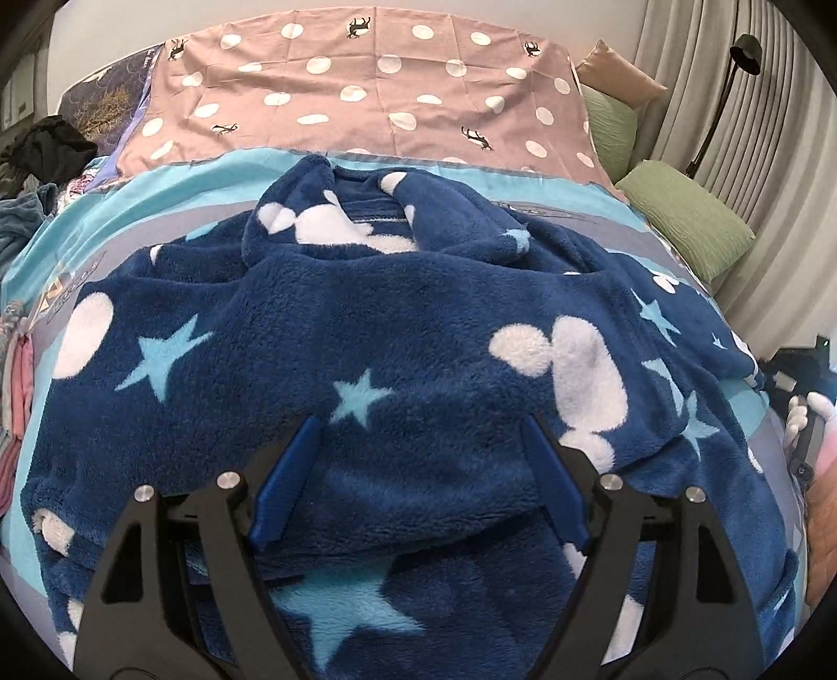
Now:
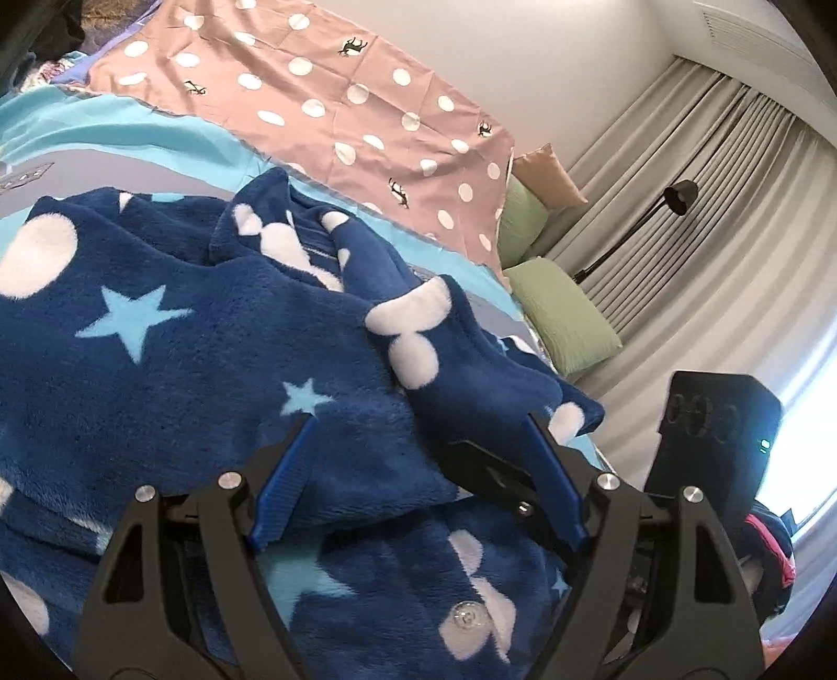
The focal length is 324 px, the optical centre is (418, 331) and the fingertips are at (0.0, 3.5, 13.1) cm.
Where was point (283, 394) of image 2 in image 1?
[334, 397]
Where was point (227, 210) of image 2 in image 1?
[252, 216]
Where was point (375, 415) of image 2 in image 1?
[443, 402]
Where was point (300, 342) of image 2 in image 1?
[348, 330]
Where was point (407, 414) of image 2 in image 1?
[493, 387]
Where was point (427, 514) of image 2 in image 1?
[532, 520]
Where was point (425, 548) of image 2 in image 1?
[525, 568]
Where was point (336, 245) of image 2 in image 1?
[401, 205]
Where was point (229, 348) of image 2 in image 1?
[257, 361]
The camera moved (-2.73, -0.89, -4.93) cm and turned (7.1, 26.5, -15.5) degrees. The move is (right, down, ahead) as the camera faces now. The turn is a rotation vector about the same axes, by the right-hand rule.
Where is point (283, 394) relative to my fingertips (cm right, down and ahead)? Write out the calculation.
Match in image 1: (334, 397)
Lens distortion: small
With the camera's turn undone = (334, 397) rotated by (-7.1, -26.5, 15.5) degrees = (101, 409)
Shift in x = 101 − 283 = -182 px
Pixels from centre = 101 − 418 = -317 px
Depth = (focal length × move right − pixels from centre × move ahead) / shift = (324 × (-2.73) − (-317) × (-4.93)) / (-182) = (-884.52 − 1562.81) / (-182) = -2447.33 / (-182) = 13.4 cm
Right of the camera ≈ -6.0 cm
Down from the camera ≈ 2.8 cm
From the fingertips = (right, down, depth) − fingertips = (-6.0, 2.8, 13.4) − (0.0, 3.5, 13.1) = (-6.0, -0.7, 0.3) cm
Between the fingers? no
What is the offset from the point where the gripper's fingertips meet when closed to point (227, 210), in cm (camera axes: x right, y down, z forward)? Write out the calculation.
Match in image 1: (252, 216)
Lens distortion: too large to triangulate
Depth by eye ≈ 17.4 cm
Right of the camera ≈ -12.5 cm
Down from the camera ≈ -8.0 cm
From the fingertips = (right, down, depth) − fingertips = (-12.5, -8.0, 17.4) − (0.0, 3.5, 13.1) = (-12.5, -11.5, 4.3) cm
Between the fingers? no
